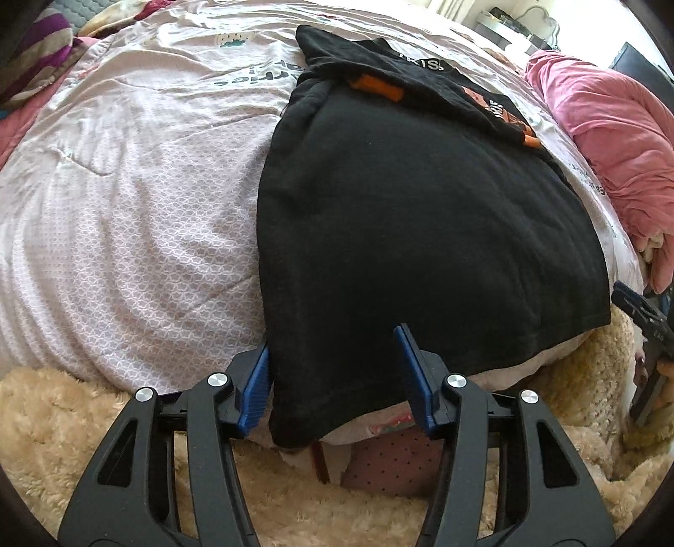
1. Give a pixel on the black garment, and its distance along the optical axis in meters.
422,232, 0.147 m
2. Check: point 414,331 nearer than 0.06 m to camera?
No
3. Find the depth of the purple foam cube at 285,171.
No purple foam cube visible
